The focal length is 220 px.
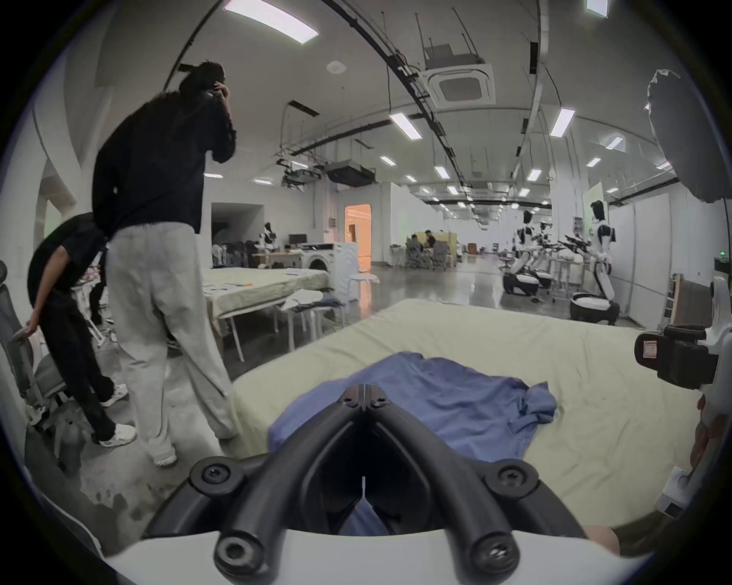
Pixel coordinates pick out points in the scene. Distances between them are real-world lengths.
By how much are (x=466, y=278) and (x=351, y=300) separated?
12.051 feet

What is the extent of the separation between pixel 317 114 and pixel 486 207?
6.99 m

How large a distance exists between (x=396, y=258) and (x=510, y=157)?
6.26 metres

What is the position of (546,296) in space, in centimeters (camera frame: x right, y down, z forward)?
(347.5, 6.4, 322.5)

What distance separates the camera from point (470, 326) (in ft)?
2.84

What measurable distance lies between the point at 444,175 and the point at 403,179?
78.64 inches

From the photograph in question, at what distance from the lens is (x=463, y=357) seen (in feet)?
1.99

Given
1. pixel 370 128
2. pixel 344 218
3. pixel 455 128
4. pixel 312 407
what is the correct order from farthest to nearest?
pixel 344 218, pixel 455 128, pixel 370 128, pixel 312 407

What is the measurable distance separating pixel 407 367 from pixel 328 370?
0.21m

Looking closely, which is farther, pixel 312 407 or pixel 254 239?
pixel 254 239

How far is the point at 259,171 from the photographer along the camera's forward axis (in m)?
6.05

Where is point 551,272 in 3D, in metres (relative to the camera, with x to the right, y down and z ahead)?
(4.515, -0.524, 4.003)

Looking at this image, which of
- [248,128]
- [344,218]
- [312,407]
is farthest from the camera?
[344,218]

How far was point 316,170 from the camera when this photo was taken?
6992mm

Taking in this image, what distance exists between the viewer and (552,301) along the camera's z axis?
2901 millimetres

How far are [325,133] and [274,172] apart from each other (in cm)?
224.7

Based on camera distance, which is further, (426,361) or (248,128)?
(248,128)

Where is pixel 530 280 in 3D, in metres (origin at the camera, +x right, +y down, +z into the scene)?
(2.995, -0.238, 3.204)

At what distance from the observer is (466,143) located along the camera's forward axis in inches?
249.52

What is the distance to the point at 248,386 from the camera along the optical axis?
0.46 metres

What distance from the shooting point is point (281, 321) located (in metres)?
2.25

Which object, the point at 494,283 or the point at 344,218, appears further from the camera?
the point at 344,218

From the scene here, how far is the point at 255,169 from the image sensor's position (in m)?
5.92
